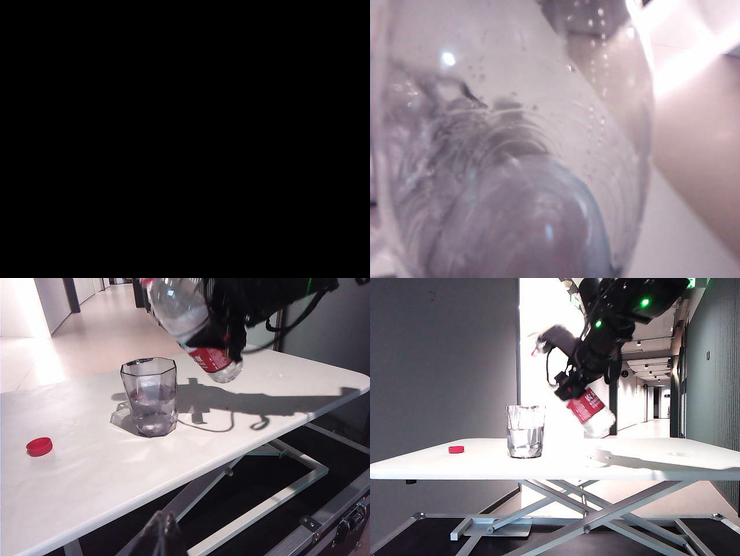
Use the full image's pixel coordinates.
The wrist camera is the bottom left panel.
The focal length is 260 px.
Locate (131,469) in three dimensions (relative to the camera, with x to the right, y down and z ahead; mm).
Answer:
(-70, 67, 343)

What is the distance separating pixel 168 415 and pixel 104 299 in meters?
6.311

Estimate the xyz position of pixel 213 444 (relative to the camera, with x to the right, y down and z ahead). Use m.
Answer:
(0.041, 0.040, 0.376)

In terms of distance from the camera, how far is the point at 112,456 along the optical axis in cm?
36.9

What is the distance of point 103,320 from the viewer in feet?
15.559

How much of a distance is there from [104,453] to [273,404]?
0.301 metres

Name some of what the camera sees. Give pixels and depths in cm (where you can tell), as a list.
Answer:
- cap (38, 446): 38.0 cm
- bottle (186, 318)
- mug (149, 396): 37.1 cm

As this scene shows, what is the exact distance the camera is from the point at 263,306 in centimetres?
31.3

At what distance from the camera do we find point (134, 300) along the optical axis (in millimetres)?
5686

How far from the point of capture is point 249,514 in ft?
1.710

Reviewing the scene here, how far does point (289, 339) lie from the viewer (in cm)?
141.4

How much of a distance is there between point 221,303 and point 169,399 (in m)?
0.146

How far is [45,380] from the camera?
2.662m

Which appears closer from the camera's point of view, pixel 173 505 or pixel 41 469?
pixel 41 469

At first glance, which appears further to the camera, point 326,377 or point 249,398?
point 326,377

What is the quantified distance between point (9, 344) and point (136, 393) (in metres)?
4.305

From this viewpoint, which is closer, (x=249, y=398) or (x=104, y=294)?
(x=249, y=398)

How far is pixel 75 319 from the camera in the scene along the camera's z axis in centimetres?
501.9
